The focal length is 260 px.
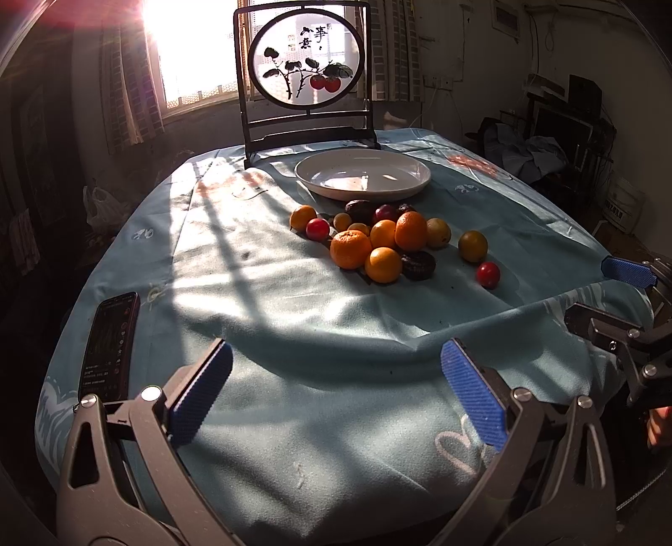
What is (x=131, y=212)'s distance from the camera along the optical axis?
103.9 centimetres

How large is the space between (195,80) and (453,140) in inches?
58.08

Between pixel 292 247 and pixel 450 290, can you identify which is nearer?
pixel 450 290

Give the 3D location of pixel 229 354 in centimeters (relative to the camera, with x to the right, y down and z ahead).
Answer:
(-4.6, 3.8, 10.1)

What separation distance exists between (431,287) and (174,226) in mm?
410

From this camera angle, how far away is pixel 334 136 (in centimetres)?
65.6

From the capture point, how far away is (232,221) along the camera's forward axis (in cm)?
38.3

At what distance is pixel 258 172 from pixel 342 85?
0.325 m

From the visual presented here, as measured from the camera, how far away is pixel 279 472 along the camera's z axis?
0.395 ft

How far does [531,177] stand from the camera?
858mm

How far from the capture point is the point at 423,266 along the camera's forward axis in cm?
26.6

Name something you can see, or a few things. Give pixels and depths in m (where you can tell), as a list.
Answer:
- tablecloth (293,318): 0.238 m
- phone (109,346)
- dark stand (304,75): 0.536 m
- empty white plate (363,174): 0.498 m

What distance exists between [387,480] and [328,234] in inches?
11.57

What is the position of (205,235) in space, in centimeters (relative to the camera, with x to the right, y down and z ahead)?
(-19.9, -4.7, 35.7)

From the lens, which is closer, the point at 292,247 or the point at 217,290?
the point at 217,290

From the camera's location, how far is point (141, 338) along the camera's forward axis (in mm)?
219

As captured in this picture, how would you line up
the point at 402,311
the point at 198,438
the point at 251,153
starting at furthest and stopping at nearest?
1. the point at 251,153
2. the point at 402,311
3. the point at 198,438

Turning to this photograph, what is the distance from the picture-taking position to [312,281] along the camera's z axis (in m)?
0.279
